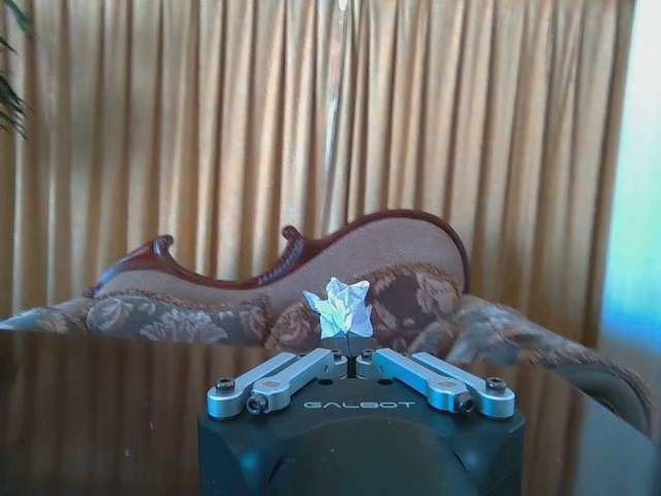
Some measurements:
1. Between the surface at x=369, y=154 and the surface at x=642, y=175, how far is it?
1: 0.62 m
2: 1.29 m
2
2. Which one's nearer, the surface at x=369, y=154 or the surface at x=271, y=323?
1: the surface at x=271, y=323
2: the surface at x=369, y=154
1
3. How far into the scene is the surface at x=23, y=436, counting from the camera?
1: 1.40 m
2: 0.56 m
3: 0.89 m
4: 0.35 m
4
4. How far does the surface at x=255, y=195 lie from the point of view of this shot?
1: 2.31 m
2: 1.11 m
1
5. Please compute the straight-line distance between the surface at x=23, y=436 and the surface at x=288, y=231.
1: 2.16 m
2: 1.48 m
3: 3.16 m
2
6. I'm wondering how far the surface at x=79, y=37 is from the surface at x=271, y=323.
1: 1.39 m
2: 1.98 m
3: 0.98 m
2
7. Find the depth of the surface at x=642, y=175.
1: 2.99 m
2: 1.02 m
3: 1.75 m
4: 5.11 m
3
